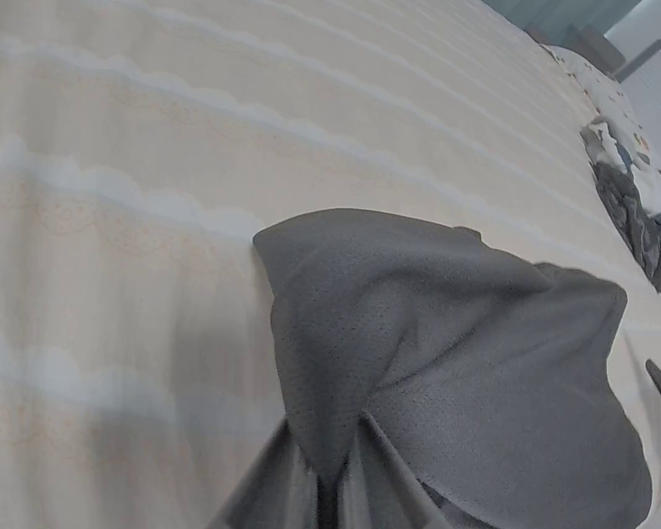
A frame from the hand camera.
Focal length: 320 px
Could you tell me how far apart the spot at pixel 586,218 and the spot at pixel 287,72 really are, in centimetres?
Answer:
Straight line: 41.2 cm.
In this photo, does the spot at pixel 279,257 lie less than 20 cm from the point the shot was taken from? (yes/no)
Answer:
Yes
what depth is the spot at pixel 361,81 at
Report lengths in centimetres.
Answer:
The depth is 23.3 cm.
